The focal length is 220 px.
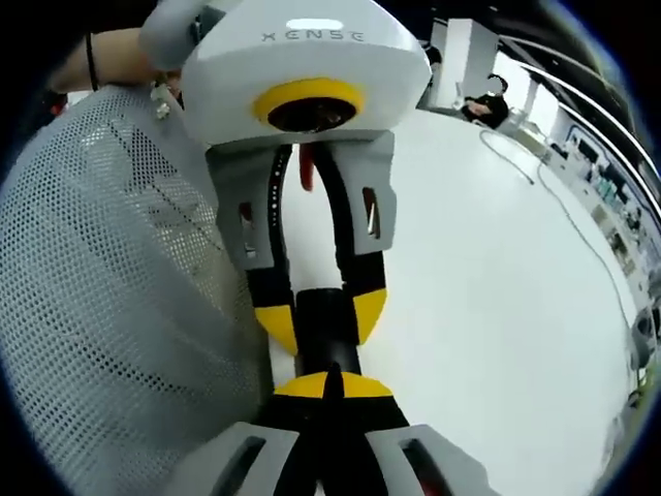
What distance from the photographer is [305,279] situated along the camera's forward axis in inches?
7.41

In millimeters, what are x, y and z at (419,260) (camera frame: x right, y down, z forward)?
(88, -3, 203)

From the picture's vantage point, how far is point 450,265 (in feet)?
0.66

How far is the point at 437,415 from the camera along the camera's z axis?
0.12 m

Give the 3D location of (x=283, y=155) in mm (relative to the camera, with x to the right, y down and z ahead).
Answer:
(-22, -52, 94)

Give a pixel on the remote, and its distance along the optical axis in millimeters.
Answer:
(328, 336), 146 millimeters

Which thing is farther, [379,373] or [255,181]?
[379,373]

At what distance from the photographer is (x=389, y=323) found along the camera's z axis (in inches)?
6.54

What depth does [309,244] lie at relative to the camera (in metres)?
0.21

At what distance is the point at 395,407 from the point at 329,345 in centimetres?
8.0

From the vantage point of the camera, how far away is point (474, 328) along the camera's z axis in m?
0.16

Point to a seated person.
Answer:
[485,103]

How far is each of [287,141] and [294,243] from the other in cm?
13.5

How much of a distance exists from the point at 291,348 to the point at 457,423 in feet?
0.47

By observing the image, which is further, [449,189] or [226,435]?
[449,189]

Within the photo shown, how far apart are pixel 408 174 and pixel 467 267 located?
0.17 metres

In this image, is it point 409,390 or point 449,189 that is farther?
point 449,189

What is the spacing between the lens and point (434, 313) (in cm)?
17.1

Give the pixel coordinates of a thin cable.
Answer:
[567, 214]

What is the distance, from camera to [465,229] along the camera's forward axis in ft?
0.76
